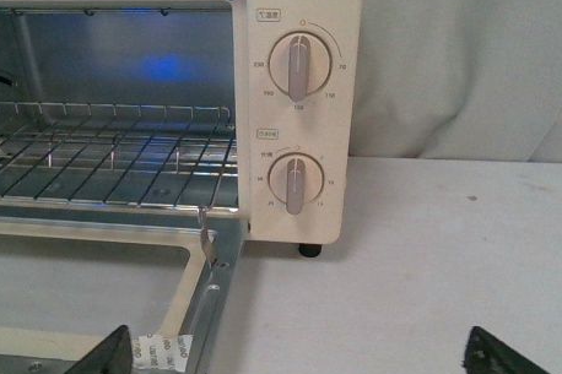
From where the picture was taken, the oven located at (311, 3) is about 26.4 cm away.
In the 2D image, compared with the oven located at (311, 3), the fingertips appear lower.
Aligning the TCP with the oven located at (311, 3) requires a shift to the right.
